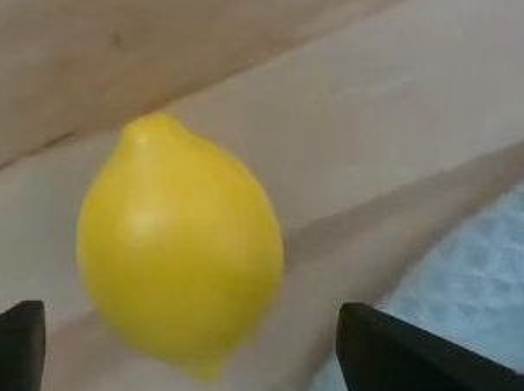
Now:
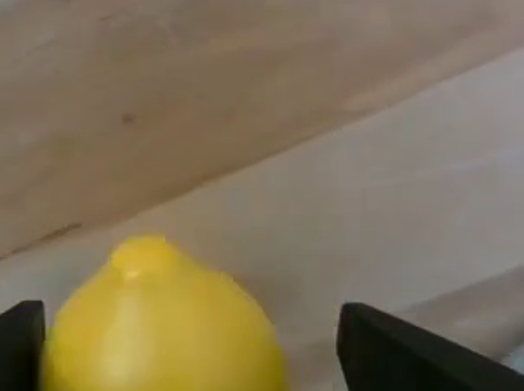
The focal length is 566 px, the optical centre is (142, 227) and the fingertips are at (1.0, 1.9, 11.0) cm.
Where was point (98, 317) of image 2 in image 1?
[121, 182]
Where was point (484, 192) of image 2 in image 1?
[409, 107]
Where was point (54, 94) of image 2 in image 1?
[60, 19]
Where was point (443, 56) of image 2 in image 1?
out of view
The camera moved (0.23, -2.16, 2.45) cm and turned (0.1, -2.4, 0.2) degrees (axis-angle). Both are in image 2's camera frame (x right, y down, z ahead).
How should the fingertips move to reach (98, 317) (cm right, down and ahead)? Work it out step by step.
In image 1: (121, 182)
Lens distortion: small
With the camera's turn undone = (121, 182) rotated by (-0.1, 2.4, -0.2) degrees = (145, 183)
Shift in y = 183 - 317 = -134 px
Pixels from centre = 183 - 227 = -44 px
Depth = (focal length * move down - pixels from centre * move ahead) / shift = (566 * (-2.16) - (-44) * 2.45) / (-134) = (-1222.56 - (-107.8)) / (-134) = -1114.76 / (-134) = 8.3 cm
Right of the camera = (x - centre x) * depth / focal length = (98 - 142) * 8.3 / 566 = -0.6 cm
Down from the camera = (y - centre y) * depth / focal length = (317 - 227) * 8.3 / 566 = 1.3 cm
Offset = (right, down, depth) - fingertips = (-0.6, 1.3, 8.3) - (1.0, 1.9, 11.0) = (-1.6, -0.6, -2.7) cm
Between the fingers? maybe
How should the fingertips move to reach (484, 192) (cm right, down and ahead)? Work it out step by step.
In image 1: (409, 107)
Lens distortion: small
With the camera's turn undone = (409, 107) rotated by (-0.1, 2.4, -0.2) degrees = (438, 105)
Shift in y = 105 - 192 = -87 px
Pixels from centre = 105 - 227 = -122 px
Depth = (focal length * move down - pixels from centre * move ahead) / shift = (566 * (-2.16) - (-122) * 2.45) / (-87) = (-1222.56 - (-298.9)) / (-87) = -923.66 / (-87) = 10.6 cm
Right of the camera = (x - centre x) * depth / focal length = (484 - 142) * 10.6 / 566 = 6.4 cm
Down from the camera = (y - centre y) * depth / focal length = (192 - 227) * 10.6 / 566 = -0.7 cm
Offset = (right, down, depth) - fingertips = (6.4, -0.7, 10.6) - (1.0, 1.9, 11.0) = (5.4, -2.6, -0.4) cm
Between the fingers? no
